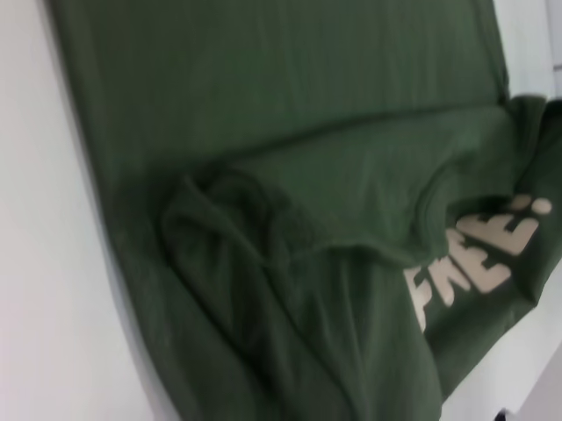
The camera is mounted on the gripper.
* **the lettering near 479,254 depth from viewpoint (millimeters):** 415
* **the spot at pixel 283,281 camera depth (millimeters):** 227
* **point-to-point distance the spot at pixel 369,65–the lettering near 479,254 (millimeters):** 185
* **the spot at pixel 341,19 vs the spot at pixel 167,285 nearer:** spot at pixel 167,285
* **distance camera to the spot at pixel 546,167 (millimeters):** 456
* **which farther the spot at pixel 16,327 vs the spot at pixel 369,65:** spot at pixel 369,65
